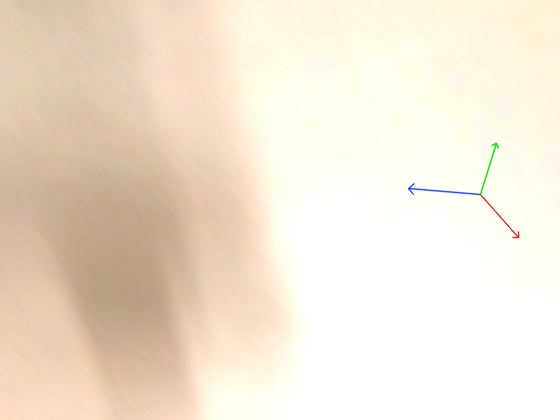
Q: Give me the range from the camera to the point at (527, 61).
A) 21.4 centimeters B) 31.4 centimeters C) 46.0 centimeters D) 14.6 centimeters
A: B
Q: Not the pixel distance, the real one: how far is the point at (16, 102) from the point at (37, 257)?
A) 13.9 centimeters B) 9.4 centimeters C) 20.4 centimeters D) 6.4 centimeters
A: D
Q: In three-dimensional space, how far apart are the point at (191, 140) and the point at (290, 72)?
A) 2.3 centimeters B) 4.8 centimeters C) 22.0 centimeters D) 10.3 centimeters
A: B
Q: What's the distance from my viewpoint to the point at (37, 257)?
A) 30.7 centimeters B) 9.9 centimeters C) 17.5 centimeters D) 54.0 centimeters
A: A
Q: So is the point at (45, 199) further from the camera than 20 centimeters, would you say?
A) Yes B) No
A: A
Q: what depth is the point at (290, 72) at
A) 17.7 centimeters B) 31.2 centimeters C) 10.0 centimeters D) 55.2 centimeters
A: B
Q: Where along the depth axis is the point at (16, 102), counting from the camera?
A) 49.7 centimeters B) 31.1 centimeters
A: B
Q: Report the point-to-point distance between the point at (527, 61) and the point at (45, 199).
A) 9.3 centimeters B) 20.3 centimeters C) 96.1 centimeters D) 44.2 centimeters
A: B
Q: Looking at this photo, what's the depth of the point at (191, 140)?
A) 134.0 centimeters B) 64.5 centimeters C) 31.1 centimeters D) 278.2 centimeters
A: C
